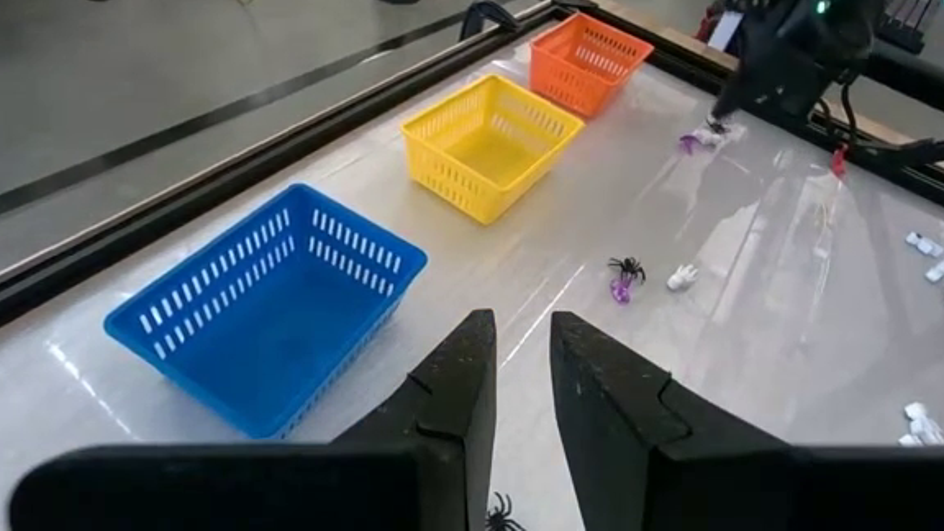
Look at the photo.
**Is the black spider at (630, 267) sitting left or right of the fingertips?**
right

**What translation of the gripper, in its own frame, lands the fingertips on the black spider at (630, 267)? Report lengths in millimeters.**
right: 123 mm, down: 125 mm, forward: 333 mm

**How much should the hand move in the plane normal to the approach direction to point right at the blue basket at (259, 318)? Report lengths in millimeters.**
left: 157 mm, down: 115 mm

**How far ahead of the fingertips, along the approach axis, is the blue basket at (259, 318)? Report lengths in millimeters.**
around 221 mm

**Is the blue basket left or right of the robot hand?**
left

